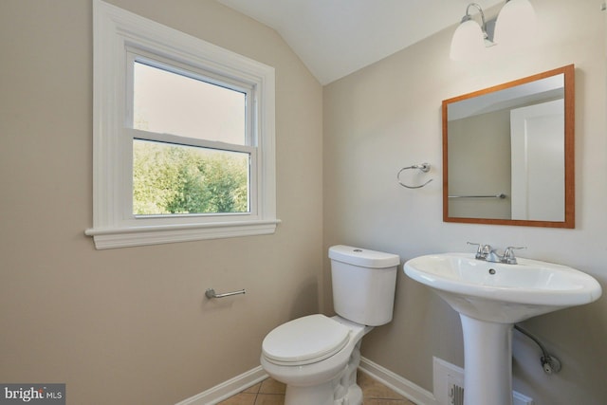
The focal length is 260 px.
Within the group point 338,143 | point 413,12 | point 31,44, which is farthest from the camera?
point 338,143

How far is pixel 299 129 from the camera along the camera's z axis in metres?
1.85

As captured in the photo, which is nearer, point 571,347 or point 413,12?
point 571,347

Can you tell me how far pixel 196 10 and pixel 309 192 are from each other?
49.7 inches

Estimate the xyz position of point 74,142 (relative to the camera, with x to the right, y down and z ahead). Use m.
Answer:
(-0.95, -0.25, 1.07)

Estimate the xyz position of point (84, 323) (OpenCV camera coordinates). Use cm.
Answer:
(-92, 51, 109)

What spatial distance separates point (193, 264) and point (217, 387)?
0.72m

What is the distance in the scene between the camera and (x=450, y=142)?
4.34 feet

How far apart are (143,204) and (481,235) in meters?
1.65

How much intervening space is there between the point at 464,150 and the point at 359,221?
2.40ft

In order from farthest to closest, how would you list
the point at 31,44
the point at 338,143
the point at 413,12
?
the point at 338,143
the point at 413,12
the point at 31,44

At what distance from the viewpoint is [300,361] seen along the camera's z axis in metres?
1.10

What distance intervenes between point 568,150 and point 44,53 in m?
2.09

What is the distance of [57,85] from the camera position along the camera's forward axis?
103 centimetres

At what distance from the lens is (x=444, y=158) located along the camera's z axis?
1340mm

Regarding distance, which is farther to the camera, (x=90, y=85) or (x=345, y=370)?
(x=345, y=370)

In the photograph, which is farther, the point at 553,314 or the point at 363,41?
the point at 363,41

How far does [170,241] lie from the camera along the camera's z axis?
1.30 meters

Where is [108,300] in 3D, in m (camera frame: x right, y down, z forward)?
(-0.86, 0.43, 1.14)

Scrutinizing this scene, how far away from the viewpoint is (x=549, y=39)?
3.44 ft

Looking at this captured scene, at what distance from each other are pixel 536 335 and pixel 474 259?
376 millimetres

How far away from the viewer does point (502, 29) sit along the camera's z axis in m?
1.05

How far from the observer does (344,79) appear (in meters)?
1.83
